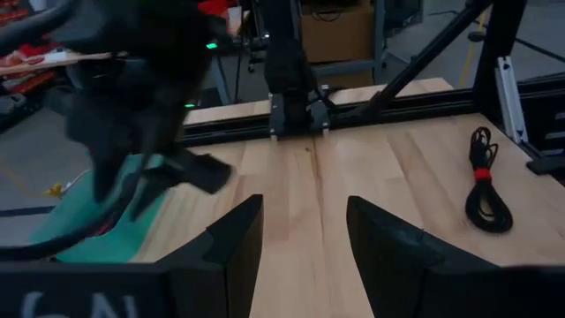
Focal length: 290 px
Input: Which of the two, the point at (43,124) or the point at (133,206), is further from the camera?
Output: The point at (43,124), I'd say.
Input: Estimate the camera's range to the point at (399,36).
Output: Maybe 112.6 inches.
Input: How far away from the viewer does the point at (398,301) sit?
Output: Its depth is about 2.8 inches.
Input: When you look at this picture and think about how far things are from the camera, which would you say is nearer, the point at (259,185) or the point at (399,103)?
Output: Going with the point at (259,185).
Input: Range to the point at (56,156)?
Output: The point at (56,156) sits about 88.5 inches away.
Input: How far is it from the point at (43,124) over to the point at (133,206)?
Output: Around 136.1 inches.
